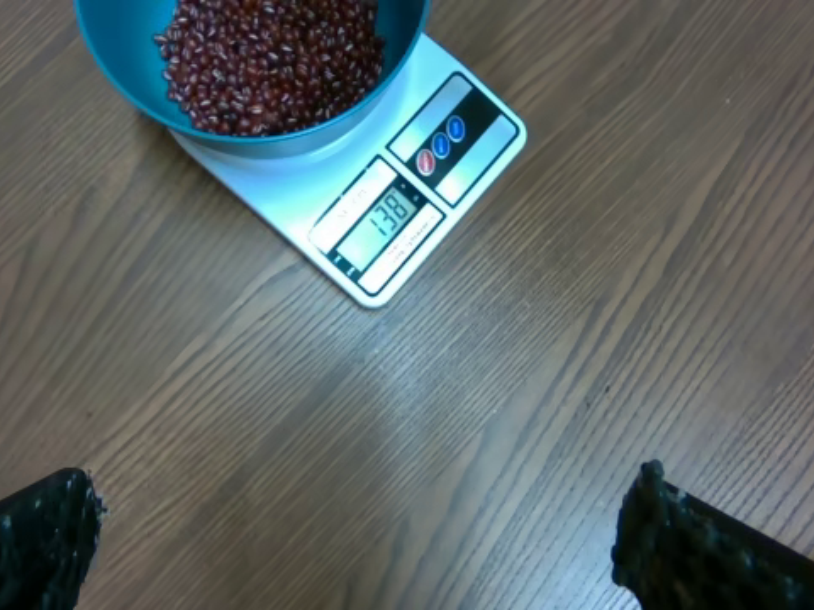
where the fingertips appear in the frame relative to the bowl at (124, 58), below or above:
below
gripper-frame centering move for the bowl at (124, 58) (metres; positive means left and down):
0.12, -0.06
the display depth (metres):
0.33
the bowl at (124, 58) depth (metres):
0.28
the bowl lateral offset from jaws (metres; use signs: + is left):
0.12
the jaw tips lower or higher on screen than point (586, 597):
higher
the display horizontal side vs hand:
right
